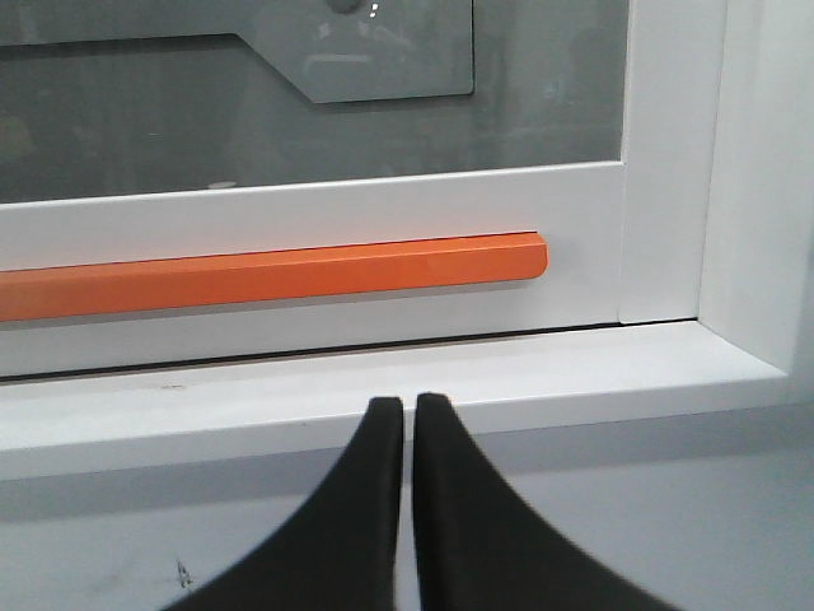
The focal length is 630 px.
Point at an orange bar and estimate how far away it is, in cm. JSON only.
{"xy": [275, 274], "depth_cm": 35.4}
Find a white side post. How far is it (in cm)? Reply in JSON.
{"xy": [662, 153], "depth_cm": 37.9}
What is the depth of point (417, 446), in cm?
10.2
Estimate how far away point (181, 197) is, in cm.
35.5
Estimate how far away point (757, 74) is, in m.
0.346
